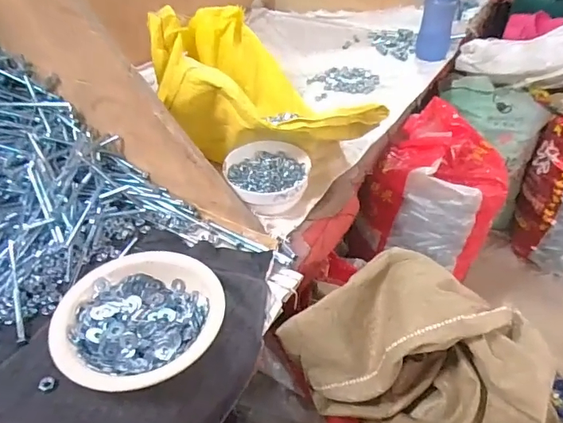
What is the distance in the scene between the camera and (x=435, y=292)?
51.9cm

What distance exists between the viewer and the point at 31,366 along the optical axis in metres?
0.479

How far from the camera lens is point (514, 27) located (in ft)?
4.432

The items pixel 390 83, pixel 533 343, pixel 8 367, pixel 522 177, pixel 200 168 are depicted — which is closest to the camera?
pixel 8 367

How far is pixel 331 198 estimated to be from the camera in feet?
2.403

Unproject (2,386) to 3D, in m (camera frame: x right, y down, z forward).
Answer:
(-0.284, 0.179, 0.462)

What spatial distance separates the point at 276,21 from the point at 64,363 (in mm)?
1395

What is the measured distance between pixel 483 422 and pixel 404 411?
0.093 m

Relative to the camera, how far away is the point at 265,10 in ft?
5.274

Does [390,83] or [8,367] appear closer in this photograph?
[8,367]

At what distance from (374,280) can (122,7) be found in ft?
3.170

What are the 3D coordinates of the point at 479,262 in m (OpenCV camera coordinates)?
(0.604, 0.156, 1.383)

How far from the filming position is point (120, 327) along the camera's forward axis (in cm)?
48.0

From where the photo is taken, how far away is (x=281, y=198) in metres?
0.654

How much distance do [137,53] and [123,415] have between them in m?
0.995

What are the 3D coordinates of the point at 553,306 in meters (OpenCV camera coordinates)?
(0.734, 0.256, 1.223)

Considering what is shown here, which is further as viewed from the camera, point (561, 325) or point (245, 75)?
point (561, 325)

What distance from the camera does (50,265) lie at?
0.586m

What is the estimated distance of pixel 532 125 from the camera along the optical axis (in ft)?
4.103

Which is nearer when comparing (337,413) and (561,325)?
(337,413)

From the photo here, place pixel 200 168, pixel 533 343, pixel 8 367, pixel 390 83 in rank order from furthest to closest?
pixel 390 83, pixel 200 168, pixel 533 343, pixel 8 367

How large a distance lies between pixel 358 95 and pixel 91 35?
63.5cm

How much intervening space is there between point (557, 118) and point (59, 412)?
1.274m
